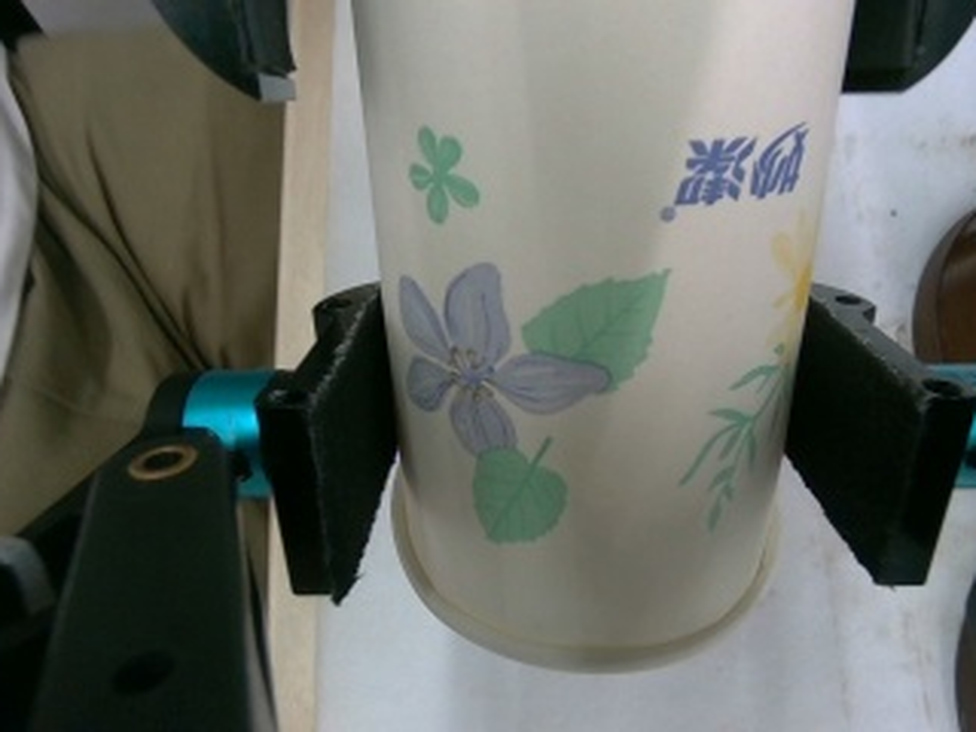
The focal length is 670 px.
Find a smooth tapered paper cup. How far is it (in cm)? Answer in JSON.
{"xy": [602, 129], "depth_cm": 6.5}
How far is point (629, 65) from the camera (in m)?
0.062
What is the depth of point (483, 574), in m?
0.093
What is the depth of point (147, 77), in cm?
30.7
